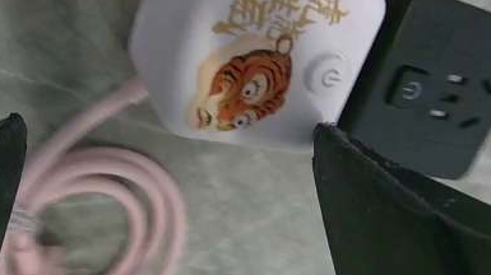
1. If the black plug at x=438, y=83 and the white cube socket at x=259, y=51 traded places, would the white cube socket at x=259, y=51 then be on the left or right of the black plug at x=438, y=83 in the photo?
right
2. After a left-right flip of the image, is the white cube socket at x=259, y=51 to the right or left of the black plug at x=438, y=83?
right
